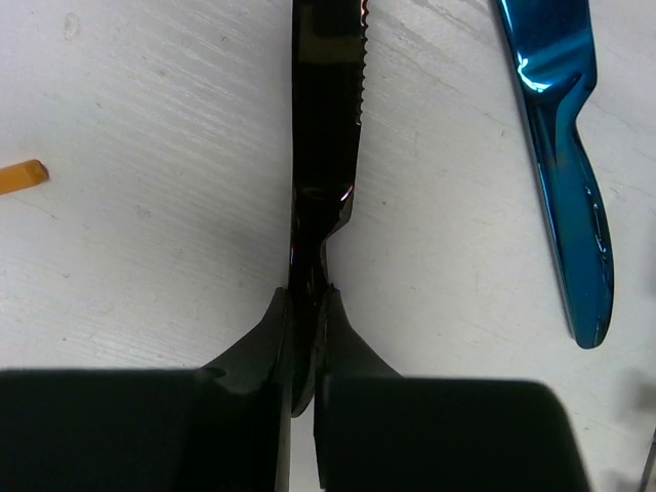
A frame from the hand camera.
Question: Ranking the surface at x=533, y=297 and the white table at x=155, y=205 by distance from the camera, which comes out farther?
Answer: Looks like the surface at x=533, y=297.

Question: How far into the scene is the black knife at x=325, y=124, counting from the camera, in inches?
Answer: 4.3 inches.

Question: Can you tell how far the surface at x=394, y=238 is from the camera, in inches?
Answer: The camera is 5.3 inches from the surface at x=394, y=238.

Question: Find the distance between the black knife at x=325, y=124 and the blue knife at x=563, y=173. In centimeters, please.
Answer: They're about 7.2 centimeters apart.

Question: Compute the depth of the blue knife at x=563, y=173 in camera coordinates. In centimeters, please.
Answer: It's roughly 11.9 centimeters from the lens.

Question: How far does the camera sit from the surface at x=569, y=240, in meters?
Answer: About 0.131 meters.

